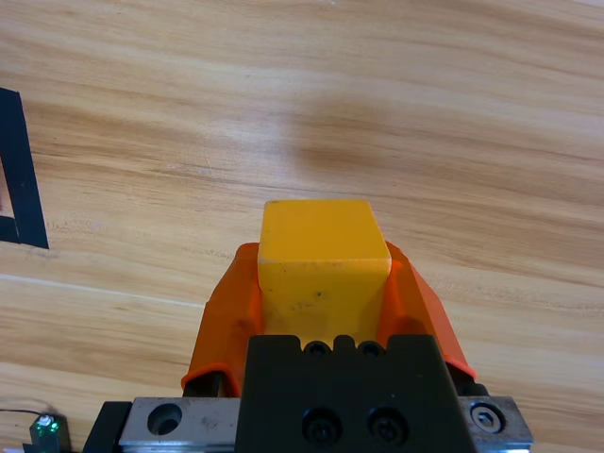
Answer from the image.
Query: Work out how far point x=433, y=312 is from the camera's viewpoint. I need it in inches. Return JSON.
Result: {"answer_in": 4.1}
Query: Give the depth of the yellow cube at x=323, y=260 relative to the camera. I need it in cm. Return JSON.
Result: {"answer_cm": 11.5}
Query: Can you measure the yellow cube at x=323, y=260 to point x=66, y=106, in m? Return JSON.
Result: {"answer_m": 0.185}
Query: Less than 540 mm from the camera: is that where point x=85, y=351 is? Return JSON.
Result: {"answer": true}
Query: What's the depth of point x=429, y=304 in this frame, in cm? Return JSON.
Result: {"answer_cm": 10.6}
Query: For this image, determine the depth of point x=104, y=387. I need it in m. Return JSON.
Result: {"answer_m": 0.311}
